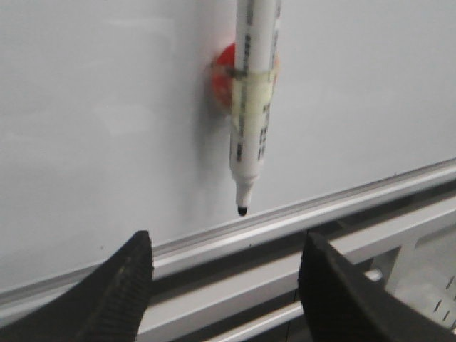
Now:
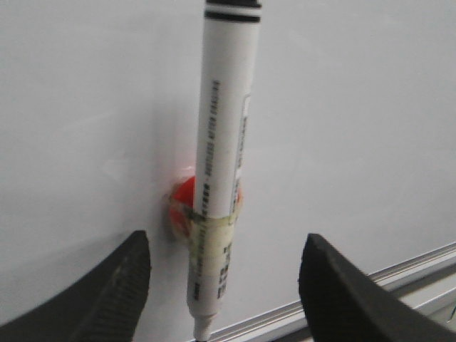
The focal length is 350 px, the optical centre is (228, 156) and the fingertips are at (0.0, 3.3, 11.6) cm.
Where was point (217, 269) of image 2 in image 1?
[258, 128]
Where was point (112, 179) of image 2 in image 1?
[159, 36]
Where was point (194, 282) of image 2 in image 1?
[237, 143]
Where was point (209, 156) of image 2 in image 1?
[250, 3]
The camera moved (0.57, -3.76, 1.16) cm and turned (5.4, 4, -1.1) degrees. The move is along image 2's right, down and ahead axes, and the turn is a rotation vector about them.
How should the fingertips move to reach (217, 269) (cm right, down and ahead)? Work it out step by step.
In image 1: (258, 128)
Lens distortion: small
With the camera's turn undone = (258, 128) rotated by (-5.4, -4, 1.1) degrees = (234, 161)
Shift in y = 161 - 269 = -108 px
Pixels from centre = 161 - 156 = 5 px
Depth = (focal length * move down - pixels from centre * move ahead) / shift = (350 * (-3.76) - 5 * 1.16) / (-108) = (-1316 - 5.8) / (-108) = -1321.8 / (-108) = 12.2 cm
Right of the camera = (x - centre x) * depth / focal length = (217 - 228) * 12.2 / 350 = -0.4 cm
Down from the camera = (y - centre y) * depth / focal length = (269 - 156) * 12.2 / 350 = 3.9 cm
Offset = (right, down, depth) - fingertips = (-0.4, 3.9, 12.2) - (0.0, 3.3, 11.6) = (-0.4, 0.6, 0.6) cm
Between the fingers? yes
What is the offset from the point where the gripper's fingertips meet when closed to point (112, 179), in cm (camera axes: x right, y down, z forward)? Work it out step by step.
In image 1: (159, 36)
Lens distortion: small
With the camera's turn undone = (159, 36) rotated by (-5.4, -4, 1.1) degrees = (137, 69)
Shift in y = 69 - 179 = -110 px
Pixels from centre = 69 - 156 = -87 px
Depth = (focal length * move down - pixels from centre * move ahead) / shift = (350 * (-3.76) - (-87) * 1.16) / (-110) = (-1316 - (-100.92)) / (-110) = -1215.08 / (-110) = 11.0 cm
Right of the camera = (x - centre x) * depth / focal length = (112 - 228) * 11.0 / 350 = -3.6 cm
Down from the camera = (y - centre y) * depth / focal length = (179 - 156) * 11.0 / 350 = 0.7 cm
Offset = (right, down, depth) - fingertips = (-3.6, 0.7, 11.0) - (0.0, 3.3, 11.6) = (-3.6, -2.6, -0.6) cm
Between the fingers? no
